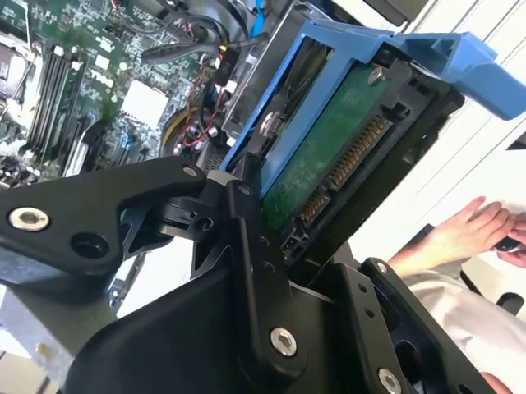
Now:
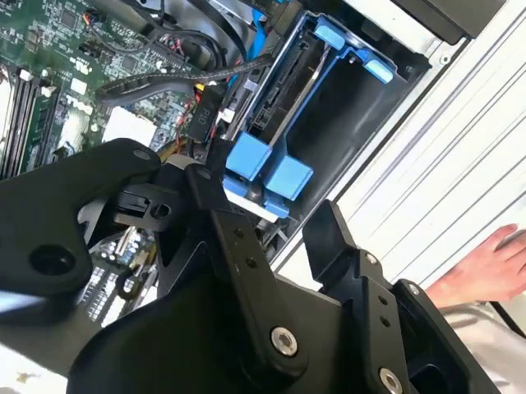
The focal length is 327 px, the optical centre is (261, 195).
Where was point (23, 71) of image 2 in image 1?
[57, 47]
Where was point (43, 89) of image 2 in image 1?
[73, 63]
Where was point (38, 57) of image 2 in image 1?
[68, 36]
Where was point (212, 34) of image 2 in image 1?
[218, 19]
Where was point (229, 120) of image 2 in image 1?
[232, 90]
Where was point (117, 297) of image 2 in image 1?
hidden
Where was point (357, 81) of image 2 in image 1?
hidden
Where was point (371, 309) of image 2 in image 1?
on the gripper
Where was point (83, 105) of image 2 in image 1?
[105, 79]
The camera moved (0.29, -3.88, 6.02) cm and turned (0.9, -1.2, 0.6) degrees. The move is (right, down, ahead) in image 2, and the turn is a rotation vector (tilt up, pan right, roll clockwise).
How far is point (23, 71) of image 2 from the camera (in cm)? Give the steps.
In image 1: (57, 47)
Lens distortion: small
Corrected for the turn = (57, 47) rotated by (-0.9, 1.2, -0.6) degrees = (66, 57)
Disparity in x = 66 - 23 = 43 px
Pixels from centre = 66 - 261 = -195 px
Depth = (focal length * move right - pixels from centre * move ahead) / disparity = (327 * 0.29 - (-195) * 6.02) / 43 = (94.83 - (-1173.9)) / 43 = 1268.73 / 43 = 29.5 cm
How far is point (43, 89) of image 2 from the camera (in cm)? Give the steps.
In image 1: (73, 63)
Lens distortion: small
Corrected for the turn = (73, 63) rotated by (-0.9, 1.2, -0.6) degrees = (82, 72)
Disparity in x = 82 - 43 = 39 px
Pixels from centre = 82 - 261 = -179 px
Depth = (focal length * move right - pixels from centre * move ahead) / disparity = (327 * 0.29 - (-179) * 6.02) / 39 = (94.83 - (-1077.58)) / 39 = 1172.41 / 39 = 30.1 cm
